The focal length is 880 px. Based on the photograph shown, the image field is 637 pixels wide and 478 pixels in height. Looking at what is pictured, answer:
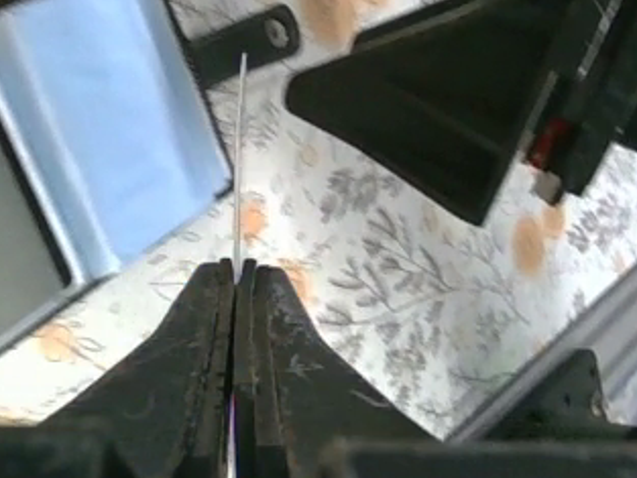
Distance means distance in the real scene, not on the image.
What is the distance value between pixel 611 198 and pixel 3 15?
495 mm

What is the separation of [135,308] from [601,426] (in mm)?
371

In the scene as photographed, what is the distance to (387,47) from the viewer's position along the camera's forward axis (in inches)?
10.58

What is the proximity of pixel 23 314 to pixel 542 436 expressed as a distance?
34.4cm

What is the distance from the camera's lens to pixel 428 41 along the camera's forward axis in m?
0.26

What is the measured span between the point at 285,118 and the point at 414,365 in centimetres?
15.0

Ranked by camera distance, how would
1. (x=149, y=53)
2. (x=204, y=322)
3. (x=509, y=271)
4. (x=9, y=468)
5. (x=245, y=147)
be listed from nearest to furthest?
1. (x=9, y=468)
2. (x=204, y=322)
3. (x=149, y=53)
4. (x=245, y=147)
5. (x=509, y=271)

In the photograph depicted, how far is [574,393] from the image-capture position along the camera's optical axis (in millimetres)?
572

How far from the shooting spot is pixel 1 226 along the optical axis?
0.27 metres

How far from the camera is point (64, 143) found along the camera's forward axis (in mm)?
289

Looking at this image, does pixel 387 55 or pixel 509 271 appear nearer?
pixel 387 55

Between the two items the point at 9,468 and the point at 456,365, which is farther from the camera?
the point at 456,365

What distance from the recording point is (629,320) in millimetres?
666

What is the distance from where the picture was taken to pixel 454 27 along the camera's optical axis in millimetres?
257

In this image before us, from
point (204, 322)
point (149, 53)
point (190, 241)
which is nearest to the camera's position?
point (204, 322)

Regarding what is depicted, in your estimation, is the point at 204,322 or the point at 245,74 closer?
the point at 204,322

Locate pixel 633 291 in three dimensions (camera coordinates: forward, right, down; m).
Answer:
(0.673, 0.233, 0.038)

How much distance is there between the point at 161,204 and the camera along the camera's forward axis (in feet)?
1.05

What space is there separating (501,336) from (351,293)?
0.465ft

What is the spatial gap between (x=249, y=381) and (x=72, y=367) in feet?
0.74

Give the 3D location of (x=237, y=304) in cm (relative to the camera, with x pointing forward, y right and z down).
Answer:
(12.1, -1.1, 0.9)

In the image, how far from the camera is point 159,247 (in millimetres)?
332

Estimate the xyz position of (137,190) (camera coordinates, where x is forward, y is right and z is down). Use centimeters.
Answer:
(31.2, -6.6, -1.8)
